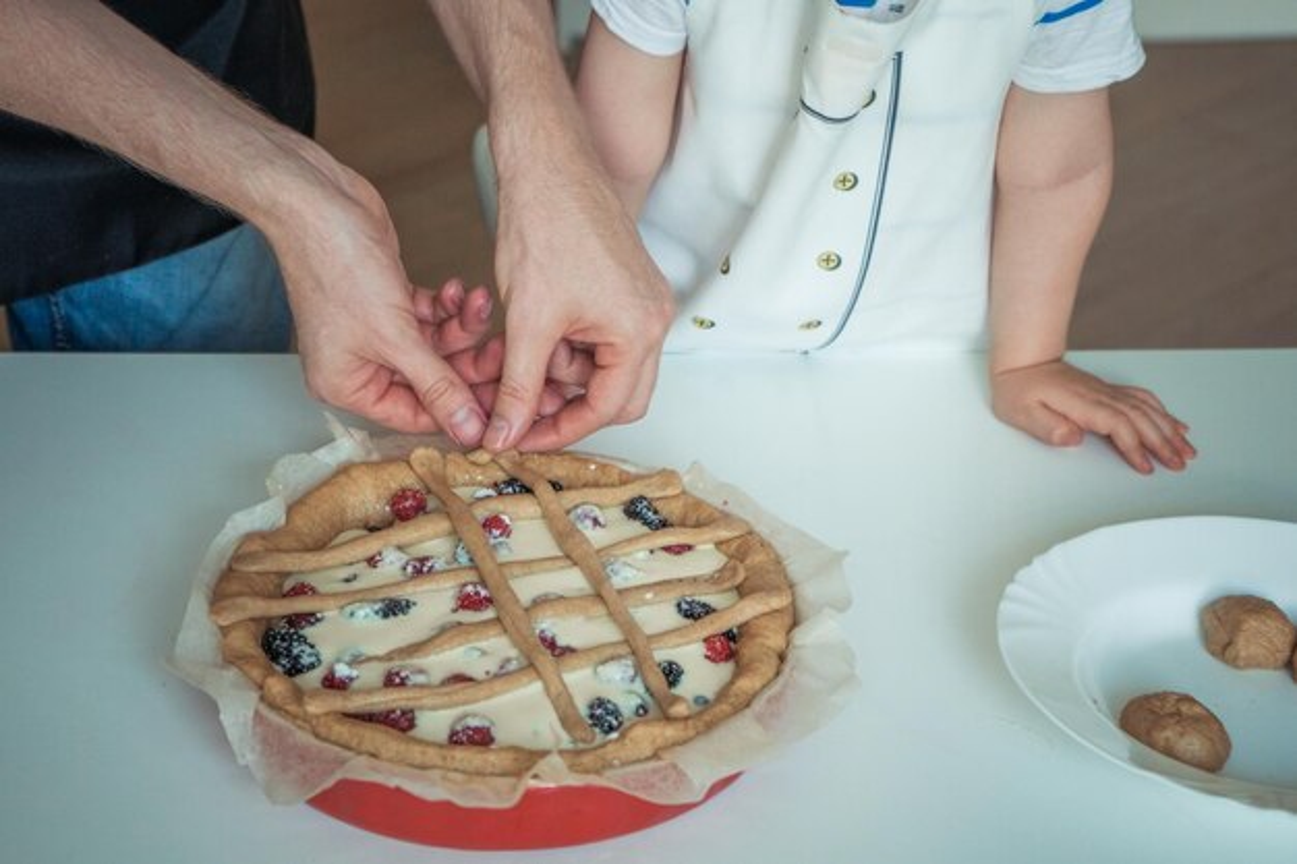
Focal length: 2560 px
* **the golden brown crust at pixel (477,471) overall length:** 27 centimeters
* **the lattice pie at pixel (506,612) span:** 27 centimeters
